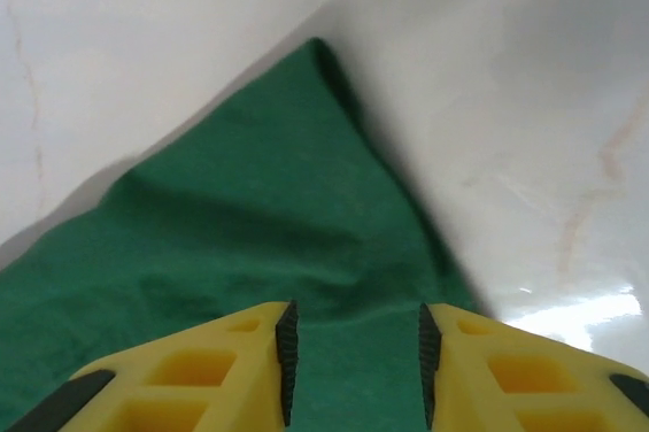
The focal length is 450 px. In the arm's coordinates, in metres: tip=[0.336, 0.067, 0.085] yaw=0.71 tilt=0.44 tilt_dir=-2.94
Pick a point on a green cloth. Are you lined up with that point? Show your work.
Green cloth: pixel (271, 203)
Spot straight below the gripper: (436, 210)
Error right in the image ≈ -0.067 m
Error up in the image ≈ -0.007 m
Image right, in the arm's axes = (cos(yaw), sin(yaw)) = (cos(0.71), sin(0.71)) = (0.758, 0.652)
Image up, in the arm's axes = (-sin(yaw), cos(yaw)) = (-0.652, 0.758)
Move = error right * image right + error up * image up = -0.067 * (0.758, 0.652) + (-0.007) * (-0.652, 0.758) = (-0.046, -0.049) m
Goal = tip + move = (0.336, 0.067) + (-0.046, -0.049) = (0.290, 0.018) m
Length of the move = sqrt((-0.046)^2 + (-0.049)^2) = 0.067 m
Lined up (within 0.02 m)? 0.067 >= 0.02, so no
